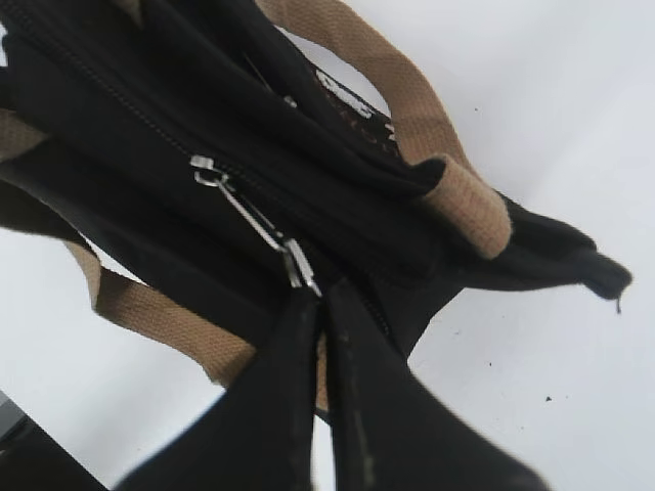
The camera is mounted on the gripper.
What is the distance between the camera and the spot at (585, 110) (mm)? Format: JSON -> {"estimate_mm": 298}
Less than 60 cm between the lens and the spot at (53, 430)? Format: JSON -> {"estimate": true}
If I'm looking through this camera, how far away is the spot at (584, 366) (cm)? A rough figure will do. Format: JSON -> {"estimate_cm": 30}
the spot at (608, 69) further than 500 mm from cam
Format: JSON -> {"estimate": false}
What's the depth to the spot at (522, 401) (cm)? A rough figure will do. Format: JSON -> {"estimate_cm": 31}
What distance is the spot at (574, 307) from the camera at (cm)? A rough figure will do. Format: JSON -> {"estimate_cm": 30}
